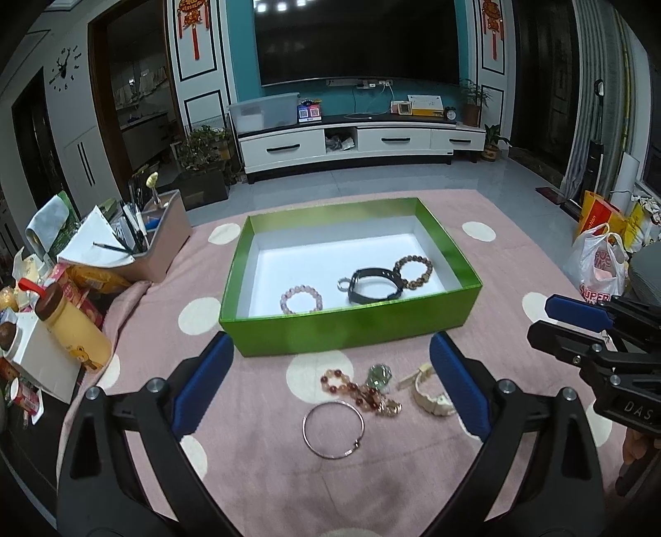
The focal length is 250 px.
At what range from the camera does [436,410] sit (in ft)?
0.65

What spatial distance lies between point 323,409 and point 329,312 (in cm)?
10.4

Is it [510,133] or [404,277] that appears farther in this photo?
[510,133]

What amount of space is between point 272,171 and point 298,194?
15.05 inches

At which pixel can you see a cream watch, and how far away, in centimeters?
(429,400), 19.8 centimeters

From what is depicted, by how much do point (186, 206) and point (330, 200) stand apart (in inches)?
58.81

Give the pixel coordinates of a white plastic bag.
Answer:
[596,271]

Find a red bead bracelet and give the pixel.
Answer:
[346,388]

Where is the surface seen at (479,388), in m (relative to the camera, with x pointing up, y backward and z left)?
(-0.043, -0.068, -0.051)

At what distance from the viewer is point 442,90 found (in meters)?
1.72

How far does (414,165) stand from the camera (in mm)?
1897

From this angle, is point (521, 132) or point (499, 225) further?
point (521, 132)

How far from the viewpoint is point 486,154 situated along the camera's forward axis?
78.21 inches

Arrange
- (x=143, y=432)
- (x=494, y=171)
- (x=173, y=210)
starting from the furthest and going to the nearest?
(x=494, y=171)
(x=173, y=210)
(x=143, y=432)

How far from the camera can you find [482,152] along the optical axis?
2023 millimetres

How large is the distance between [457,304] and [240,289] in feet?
0.84

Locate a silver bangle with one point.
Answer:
(334, 430)

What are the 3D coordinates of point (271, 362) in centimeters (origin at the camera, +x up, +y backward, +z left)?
(-11.5, -27.1, 6.8)

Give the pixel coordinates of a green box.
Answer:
[355,329]

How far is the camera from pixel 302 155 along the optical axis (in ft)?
5.63

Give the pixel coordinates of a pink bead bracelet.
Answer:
(301, 298)

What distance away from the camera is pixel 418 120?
1.66m

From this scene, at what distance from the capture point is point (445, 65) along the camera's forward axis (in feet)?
4.99
